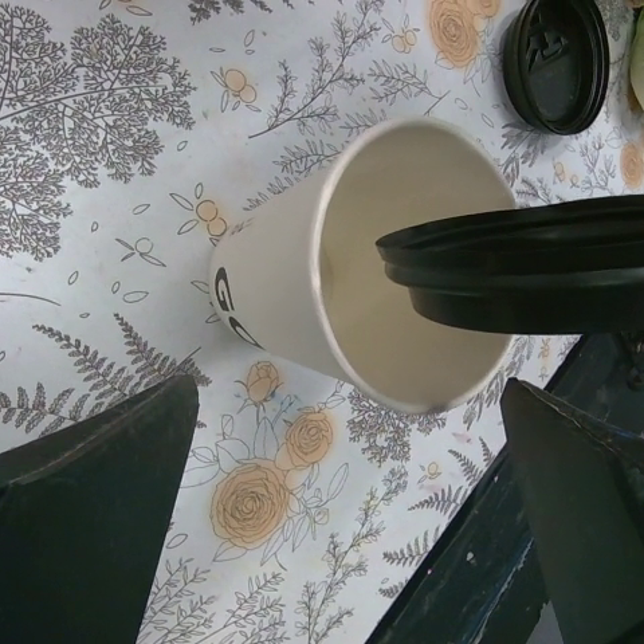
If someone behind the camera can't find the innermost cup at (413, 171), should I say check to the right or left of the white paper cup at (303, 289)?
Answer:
Right.
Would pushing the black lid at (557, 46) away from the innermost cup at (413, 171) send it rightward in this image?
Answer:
Yes.
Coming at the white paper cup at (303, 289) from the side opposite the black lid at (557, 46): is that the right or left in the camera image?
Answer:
Left.
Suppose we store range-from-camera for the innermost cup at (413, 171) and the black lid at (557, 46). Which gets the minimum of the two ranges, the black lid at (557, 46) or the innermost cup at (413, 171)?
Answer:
The innermost cup.
